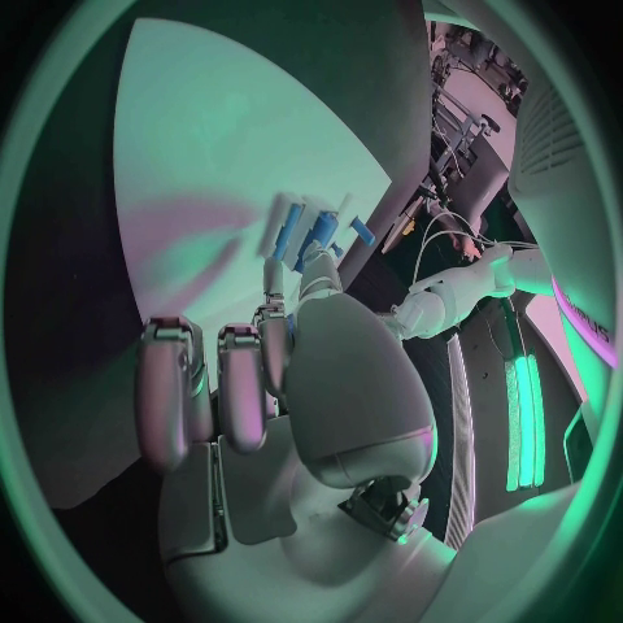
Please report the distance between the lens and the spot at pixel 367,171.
19.8 cm
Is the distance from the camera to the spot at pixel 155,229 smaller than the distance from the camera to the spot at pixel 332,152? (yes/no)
Yes
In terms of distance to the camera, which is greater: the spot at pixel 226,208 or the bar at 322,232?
The bar at 322,232
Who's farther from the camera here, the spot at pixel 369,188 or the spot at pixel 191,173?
The spot at pixel 369,188
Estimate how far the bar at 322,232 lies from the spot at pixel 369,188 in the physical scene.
14.6 cm
